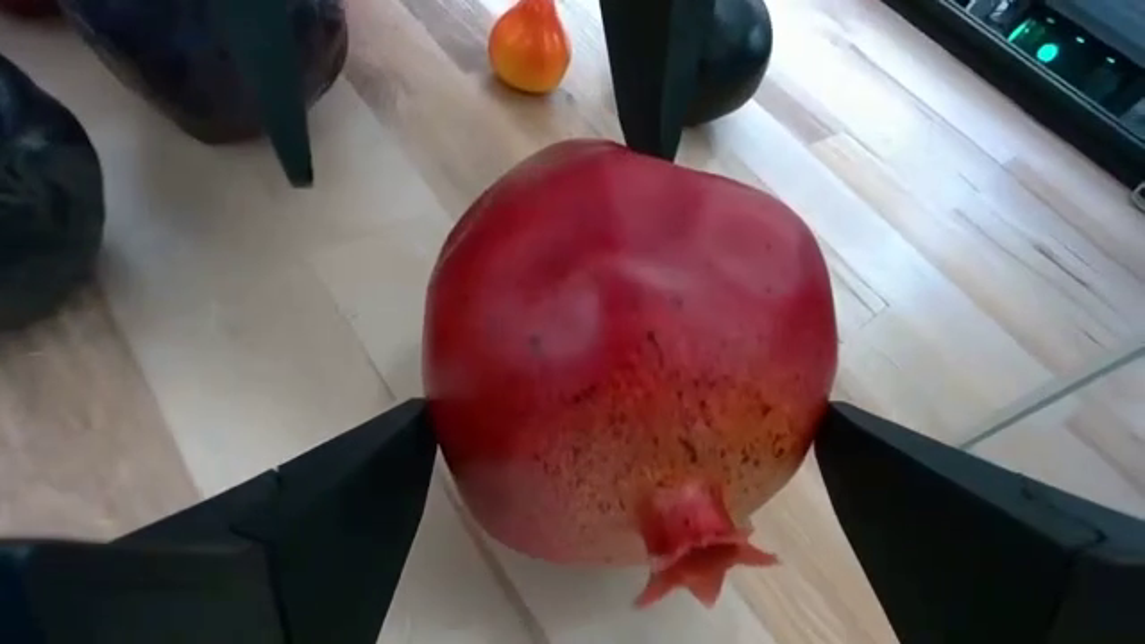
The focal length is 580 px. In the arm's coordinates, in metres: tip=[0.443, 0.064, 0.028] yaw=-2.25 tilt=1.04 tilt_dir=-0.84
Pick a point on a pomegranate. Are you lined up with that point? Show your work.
Pomegranate: pixel (625, 349)
Where the gripper would land if lowered straight down: (630, 425)
Gap right in the image ≈ -0.013 m
Gap up in the image ≈ -0.006 m (measured parallel to the ground, though from here the point appears above the landing spot)
Image right, in the arm's axes = (cos(yaw), sin(yaw)) = (cos(-2.25), sin(-2.25)) = (-0.628, -0.778)
Image up, in the arm's axes = (-sin(yaw), cos(yaw)) = (0.778, -0.628)
Move = gap right × image right + gap up × image up = -0.013 × (-0.628, -0.778) + (-0.006) × (0.778, -0.628) = (0.003, 0.014) m
New position = tip + move = (0.443, 0.064) + (0.003, 0.014) = (0.446, 0.078) m
Distance to move = √(0.003² + 0.014²) = 0.014 m
Lined up (within 0.02 m)? 0.014 < 0.02, so yes
